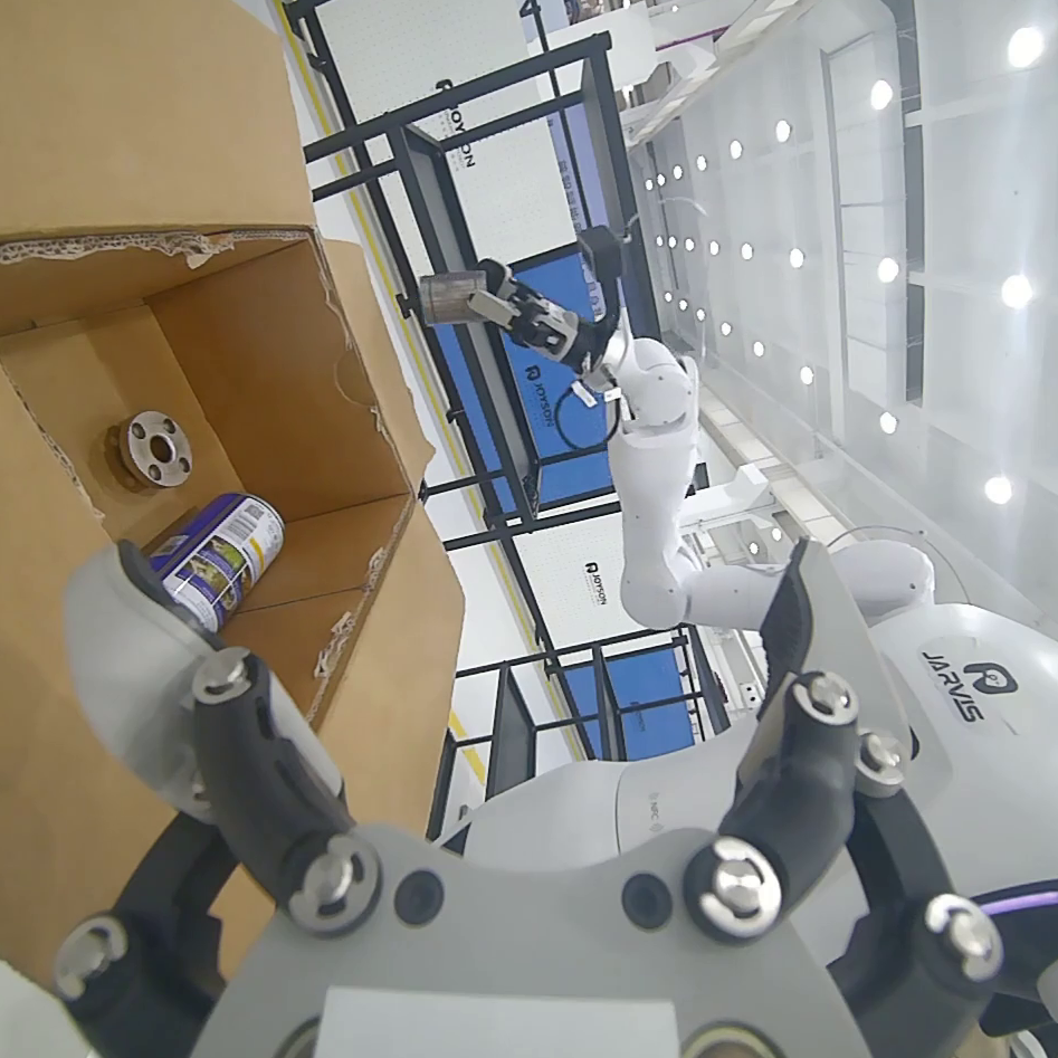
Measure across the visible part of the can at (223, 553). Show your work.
Actual span ≈ 6.3 cm
Endpoints: (190, 519), (255, 585)
Apparent span = √((255 − 190)² + (585 − 519)²) = 93 px
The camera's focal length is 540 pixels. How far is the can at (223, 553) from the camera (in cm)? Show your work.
Distance = focal length × actual span / apparent span = 540 × 6.3 / 93 = 36.6 cm
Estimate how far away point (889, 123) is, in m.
4.120
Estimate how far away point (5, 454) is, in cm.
14.2
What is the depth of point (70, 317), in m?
0.342
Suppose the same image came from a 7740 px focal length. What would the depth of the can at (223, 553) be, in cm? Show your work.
Distance = focal length × actual span / apparent span = 7740 × 6.3 / 93 = 524.3 cm
